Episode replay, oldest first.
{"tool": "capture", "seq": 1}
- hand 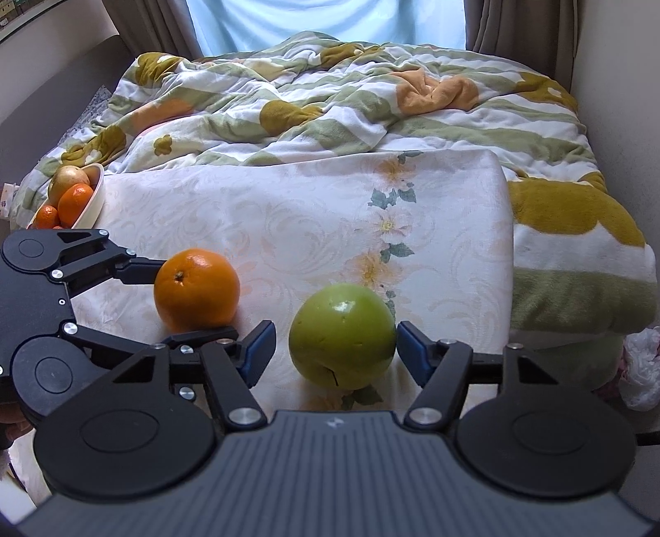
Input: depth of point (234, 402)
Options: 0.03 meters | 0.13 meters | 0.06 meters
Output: 0.06 meters
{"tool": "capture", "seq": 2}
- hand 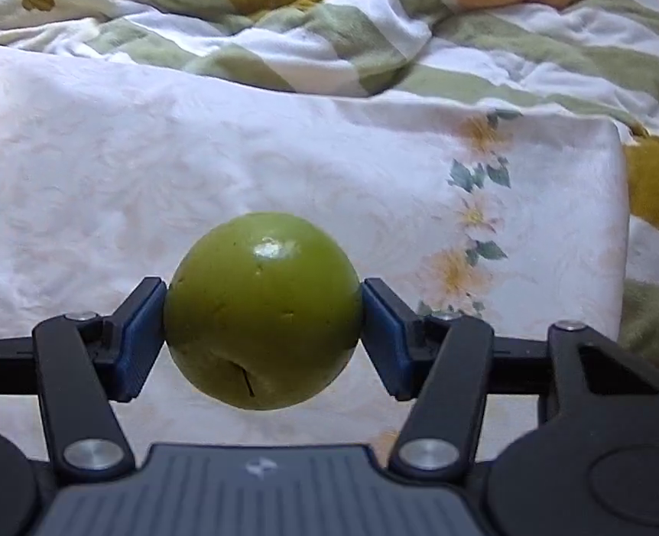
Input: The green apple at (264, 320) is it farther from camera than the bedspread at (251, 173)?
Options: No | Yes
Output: No
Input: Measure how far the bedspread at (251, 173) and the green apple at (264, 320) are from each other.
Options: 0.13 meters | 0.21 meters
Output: 0.21 meters
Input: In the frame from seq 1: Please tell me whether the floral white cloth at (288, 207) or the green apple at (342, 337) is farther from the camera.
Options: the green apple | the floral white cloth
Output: the floral white cloth
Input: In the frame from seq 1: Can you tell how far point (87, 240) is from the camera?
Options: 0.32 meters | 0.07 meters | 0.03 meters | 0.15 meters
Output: 0.15 meters
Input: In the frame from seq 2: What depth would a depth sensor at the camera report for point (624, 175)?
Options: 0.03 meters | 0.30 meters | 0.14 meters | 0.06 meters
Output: 0.30 meters
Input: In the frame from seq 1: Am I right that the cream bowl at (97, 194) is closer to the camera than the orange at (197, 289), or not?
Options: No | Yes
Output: No
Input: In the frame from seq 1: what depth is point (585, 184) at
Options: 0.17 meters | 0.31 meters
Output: 0.31 meters
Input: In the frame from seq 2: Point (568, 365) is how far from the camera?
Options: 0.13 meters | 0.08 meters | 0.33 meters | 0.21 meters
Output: 0.08 meters
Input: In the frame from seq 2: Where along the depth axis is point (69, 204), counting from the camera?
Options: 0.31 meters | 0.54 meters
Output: 0.31 meters
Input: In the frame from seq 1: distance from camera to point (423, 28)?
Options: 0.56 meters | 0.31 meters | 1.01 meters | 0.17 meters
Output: 1.01 meters
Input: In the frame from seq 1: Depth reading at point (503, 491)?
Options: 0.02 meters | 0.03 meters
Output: 0.03 meters
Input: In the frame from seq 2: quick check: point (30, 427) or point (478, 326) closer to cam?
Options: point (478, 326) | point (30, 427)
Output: point (478, 326)
